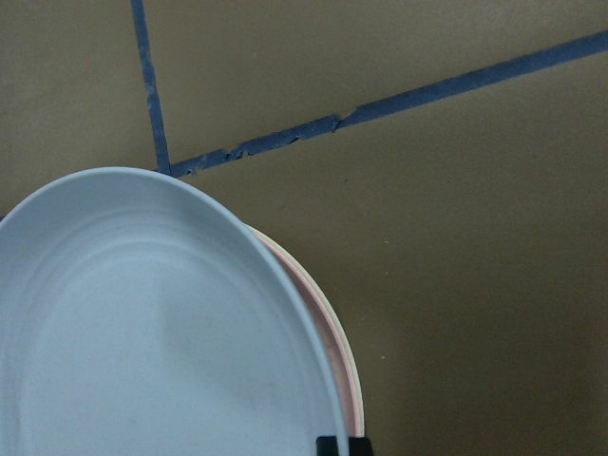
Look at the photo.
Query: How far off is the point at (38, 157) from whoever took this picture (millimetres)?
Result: 345 mm
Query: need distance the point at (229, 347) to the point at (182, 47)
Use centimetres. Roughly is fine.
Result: 21 cm
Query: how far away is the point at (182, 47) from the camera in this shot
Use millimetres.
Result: 303 mm
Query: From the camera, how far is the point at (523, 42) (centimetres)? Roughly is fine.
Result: 23 cm
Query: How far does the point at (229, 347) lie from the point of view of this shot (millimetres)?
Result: 196 mm
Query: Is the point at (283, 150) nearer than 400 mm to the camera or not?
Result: yep
